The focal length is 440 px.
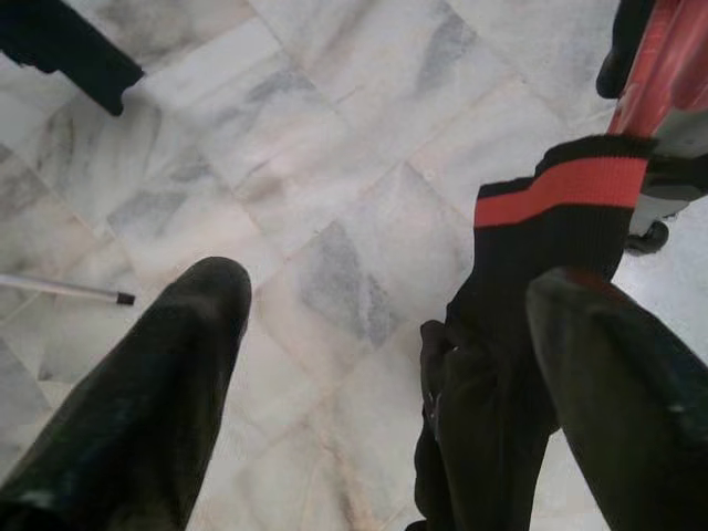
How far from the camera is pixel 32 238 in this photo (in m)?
0.99

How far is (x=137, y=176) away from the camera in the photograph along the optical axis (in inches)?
37.77

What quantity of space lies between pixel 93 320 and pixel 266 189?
0.46 metres

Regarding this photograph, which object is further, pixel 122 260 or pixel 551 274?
pixel 122 260

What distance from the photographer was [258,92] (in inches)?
36.77

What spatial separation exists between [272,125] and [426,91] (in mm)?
320

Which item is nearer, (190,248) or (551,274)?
(551,274)

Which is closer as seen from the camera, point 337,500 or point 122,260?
point 337,500

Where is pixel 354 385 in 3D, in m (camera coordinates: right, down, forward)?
(-0.008, 0.212, 0.816)

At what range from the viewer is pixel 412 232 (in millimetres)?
839

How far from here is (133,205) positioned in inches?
37.51

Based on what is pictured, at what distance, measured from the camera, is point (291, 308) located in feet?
2.82

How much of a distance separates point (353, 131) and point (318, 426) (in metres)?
0.57

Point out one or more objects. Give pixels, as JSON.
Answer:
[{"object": "cloth", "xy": [498, 365]}]

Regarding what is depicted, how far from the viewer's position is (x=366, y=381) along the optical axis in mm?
813

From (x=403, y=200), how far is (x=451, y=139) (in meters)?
0.15

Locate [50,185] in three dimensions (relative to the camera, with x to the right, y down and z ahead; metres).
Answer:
(-0.706, -0.195, 1.001)

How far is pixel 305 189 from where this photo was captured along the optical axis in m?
0.89
